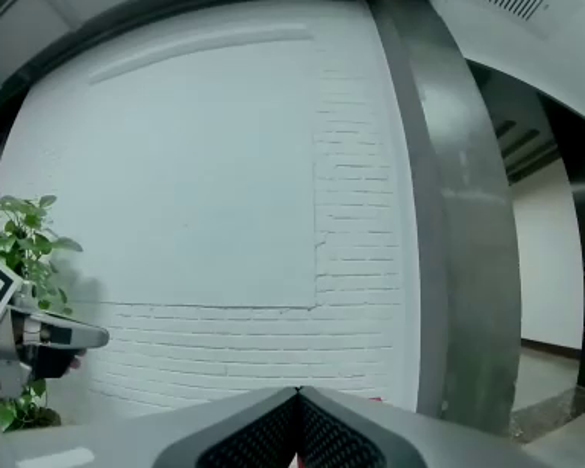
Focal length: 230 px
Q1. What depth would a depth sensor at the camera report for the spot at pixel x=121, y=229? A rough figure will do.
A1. Seen from the camera, the spot at pixel x=121, y=229 lies at a depth of 105 centimetres.

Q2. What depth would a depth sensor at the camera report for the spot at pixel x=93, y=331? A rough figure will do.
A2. Seen from the camera, the spot at pixel x=93, y=331 lies at a depth of 23 centimetres.

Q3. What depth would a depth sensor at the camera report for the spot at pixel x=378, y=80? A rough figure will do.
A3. Seen from the camera, the spot at pixel x=378, y=80 lies at a depth of 120 centimetres.

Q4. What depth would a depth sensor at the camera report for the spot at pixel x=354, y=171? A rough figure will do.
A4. Seen from the camera, the spot at pixel x=354, y=171 lies at a depth of 105 centimetres.

